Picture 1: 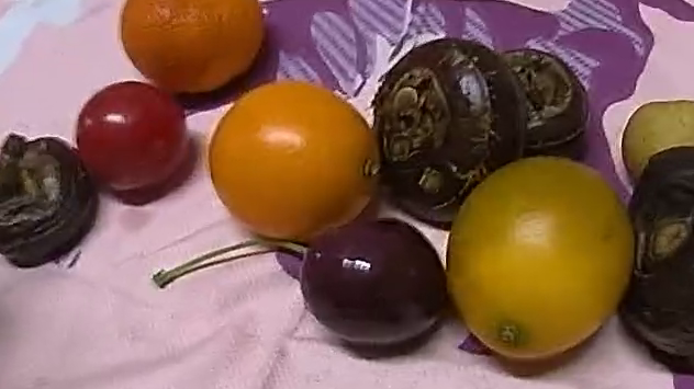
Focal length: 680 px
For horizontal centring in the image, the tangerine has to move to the right.
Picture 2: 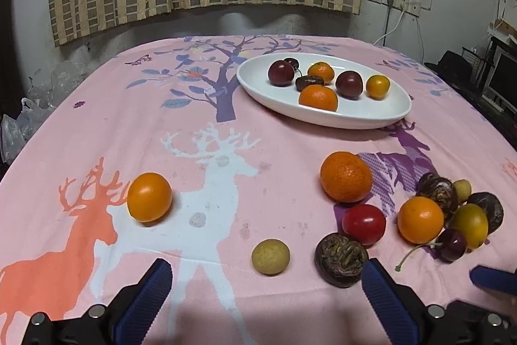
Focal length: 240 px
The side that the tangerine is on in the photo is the right.
